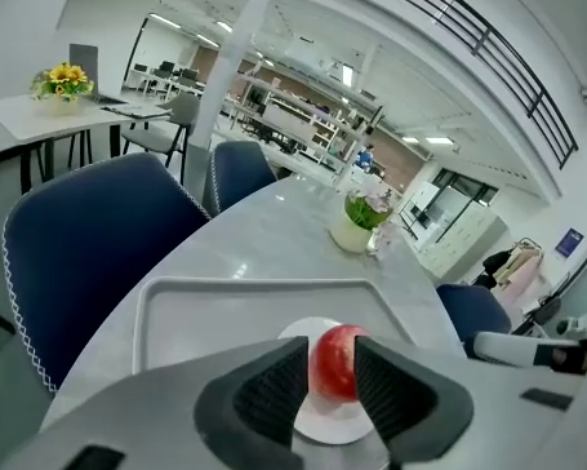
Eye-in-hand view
closest between the surface at (x=447, y=332) and the apple @ (x=336, y=360):
the apple @ (x=336, y=360)
camera proximity the surface at (x=223, y=322) vs the surface at (x=441, y=84):
the surface at (x=223, y=322)
the surface at (x=453, y=169) camera range:
159.2 in
the surface at (x=192, y=158) observed depth:
95.6 in
deeper object, the surface at (x=177, y=167) vs the surface at (x=254, y=176):
the surface at (x=177, y=167)
